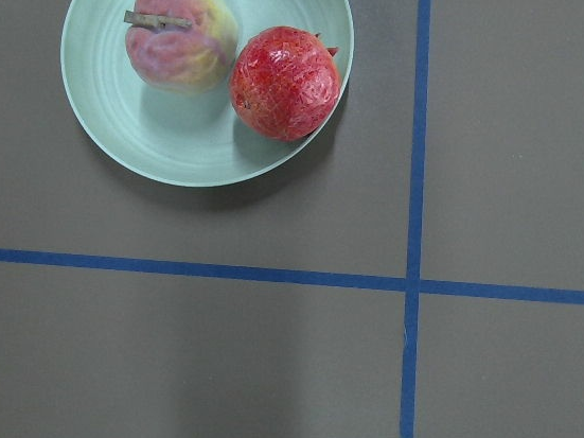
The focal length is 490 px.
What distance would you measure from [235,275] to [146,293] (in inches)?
2.84

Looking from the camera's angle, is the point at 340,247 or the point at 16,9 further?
the point at 16,9

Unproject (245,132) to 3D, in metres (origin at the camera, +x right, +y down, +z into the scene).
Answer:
(-0.038, -0.070, 0.392)

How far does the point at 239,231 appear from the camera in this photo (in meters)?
0.388

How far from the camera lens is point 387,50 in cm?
40.2

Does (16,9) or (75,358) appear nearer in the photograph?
(75,358)

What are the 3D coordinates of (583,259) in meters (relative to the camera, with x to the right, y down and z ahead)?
(0.222, 0.031, 0.379)

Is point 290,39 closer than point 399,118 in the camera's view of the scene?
Yes

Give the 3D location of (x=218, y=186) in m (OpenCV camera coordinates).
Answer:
(-0.059, -0.027, 0.392)

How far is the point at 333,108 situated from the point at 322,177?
58 millimetres

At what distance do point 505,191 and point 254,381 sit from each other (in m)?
0.243

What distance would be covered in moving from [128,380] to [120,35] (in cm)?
28.0

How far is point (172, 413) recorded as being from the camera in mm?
374

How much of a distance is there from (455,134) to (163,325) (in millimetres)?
275

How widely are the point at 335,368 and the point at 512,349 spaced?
5.25 inches

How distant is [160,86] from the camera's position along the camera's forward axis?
351 millimetres

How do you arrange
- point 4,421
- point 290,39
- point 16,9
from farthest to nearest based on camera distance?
point 16,9
point 4,421
point 290,39

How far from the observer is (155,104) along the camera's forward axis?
0.398 meters

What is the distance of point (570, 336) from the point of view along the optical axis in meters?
0.374

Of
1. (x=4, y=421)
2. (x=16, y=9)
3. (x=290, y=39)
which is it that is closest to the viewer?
(x=290, y=39)

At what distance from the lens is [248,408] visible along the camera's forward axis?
0.373 metres

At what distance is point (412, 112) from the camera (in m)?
0.395

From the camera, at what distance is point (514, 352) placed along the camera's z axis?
373mm
